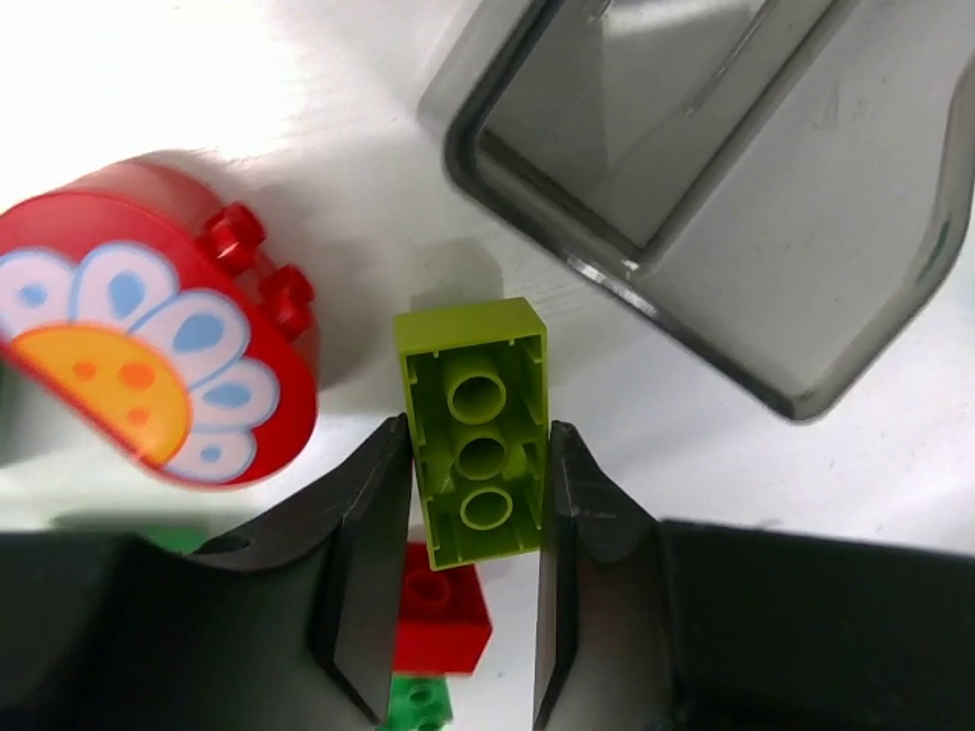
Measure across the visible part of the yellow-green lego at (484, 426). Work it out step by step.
True span ≈ 6.3 cm
Edges: (466, 306), (504, 554)
Apparent span = sqrt((504 - 466)^2 + (554 - 306)^2) = 251 px
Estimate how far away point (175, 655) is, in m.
0.04
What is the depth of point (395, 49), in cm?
11.9
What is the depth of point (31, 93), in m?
0.11
